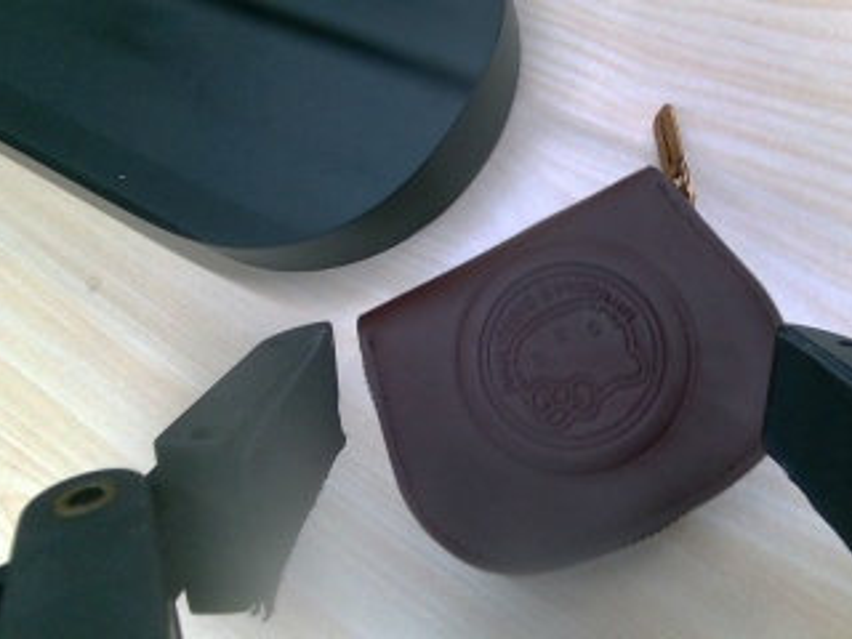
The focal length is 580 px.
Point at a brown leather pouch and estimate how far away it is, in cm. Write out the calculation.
Location: (568, 363)
Opposite edges: (399, 481), (762, 290)
Size in pixels = √((762 − 399)² + (481 − 290)²) = 410 px
Real size ≈ 10.5 cm
Distance = focal length × real size ÷ size in pixels = 580 × 10.5 ÷ 410 = 14.9 cm
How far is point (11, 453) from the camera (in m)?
0.208
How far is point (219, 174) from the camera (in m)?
0.212
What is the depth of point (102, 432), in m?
0.203
